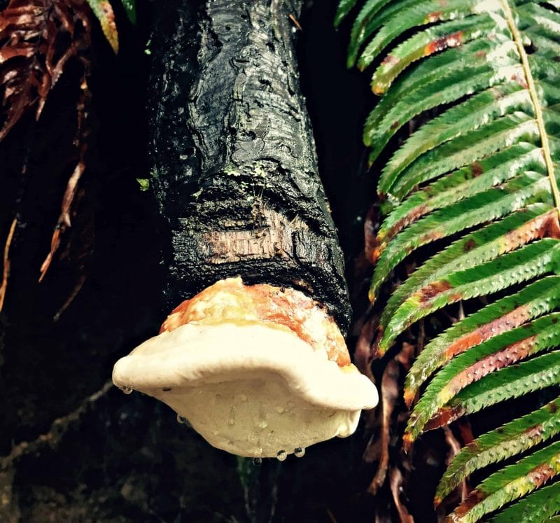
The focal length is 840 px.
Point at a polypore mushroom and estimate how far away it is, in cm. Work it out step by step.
Pixel: (251, 370)
Opposite edges: (138, 346), (375, 395)
Apparent span = √((375 - 138)² + (395 - 346)²) = 242 px
Real span ≈ 11.8 cm
Distance = focal length × real span / apparent span = 840 × 11.8 / 242 = 41.0 cm
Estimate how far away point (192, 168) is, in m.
0.455
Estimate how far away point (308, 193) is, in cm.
45.7
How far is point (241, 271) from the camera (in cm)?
42.7
